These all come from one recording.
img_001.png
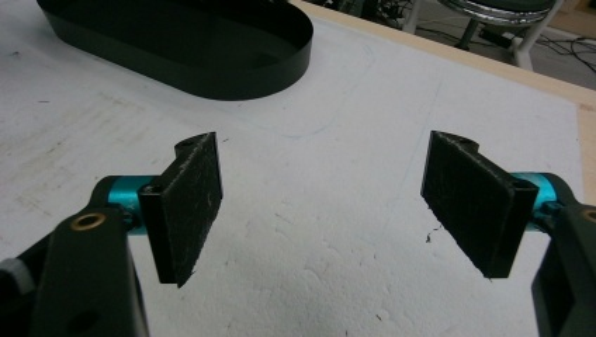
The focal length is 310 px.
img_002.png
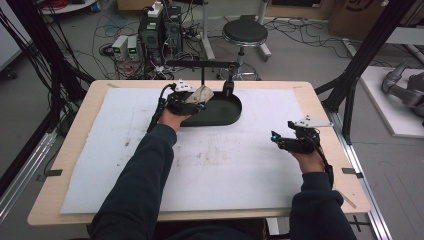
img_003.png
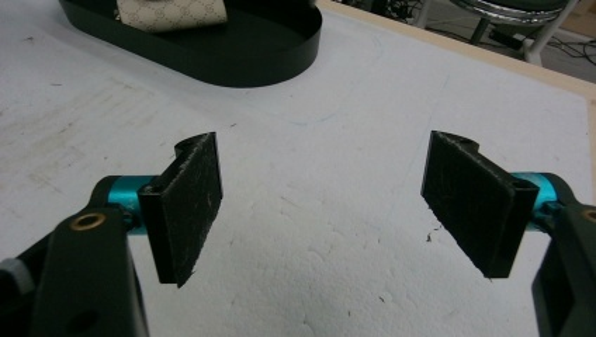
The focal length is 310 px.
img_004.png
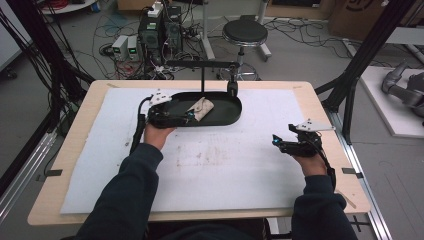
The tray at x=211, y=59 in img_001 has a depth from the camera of 11.9 inches.
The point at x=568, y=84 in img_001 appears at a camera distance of 12.9 inches.
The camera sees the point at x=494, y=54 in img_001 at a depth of 64.3 inches.
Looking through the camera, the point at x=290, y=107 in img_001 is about 10.4 inches away.
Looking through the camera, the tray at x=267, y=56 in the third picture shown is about 9.8 inches away.
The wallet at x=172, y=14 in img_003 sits 11.9 inches from the camera.
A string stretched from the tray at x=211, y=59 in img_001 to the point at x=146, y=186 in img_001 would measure 10.1 inches.
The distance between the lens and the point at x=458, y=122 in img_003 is 10.2 inches.
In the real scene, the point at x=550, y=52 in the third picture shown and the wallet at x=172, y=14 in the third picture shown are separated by 82.3 inches, point to point.
